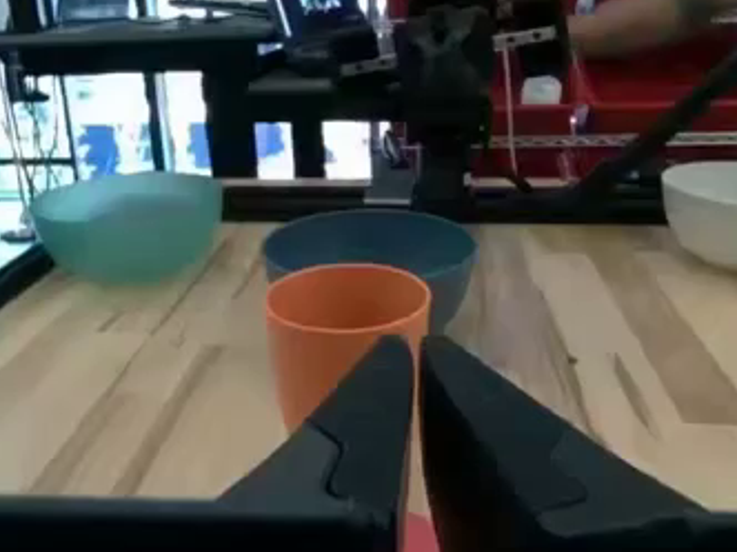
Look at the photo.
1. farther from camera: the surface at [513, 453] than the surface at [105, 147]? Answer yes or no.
No
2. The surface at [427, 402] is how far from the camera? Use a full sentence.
The camera is separated from the surface at [427, 402] by 9.2 cm.
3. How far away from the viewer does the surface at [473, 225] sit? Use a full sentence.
The distance between the lens and the surface at [473, 225] is 75.4 cm.
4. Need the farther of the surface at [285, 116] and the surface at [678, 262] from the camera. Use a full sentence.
Checking the surface at [285, 116] against the surface at [678, 262], the farther from the camera turns out to be the surface at [285, 116].
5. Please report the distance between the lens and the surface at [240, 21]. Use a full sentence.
From the viewpoint of this photo, the surface at [240, 21] is 116.9 cm away.
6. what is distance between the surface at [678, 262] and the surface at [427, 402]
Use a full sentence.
The distance of the surface at [678, 262] from the surface at [427, 402] is about 61.5 cm.
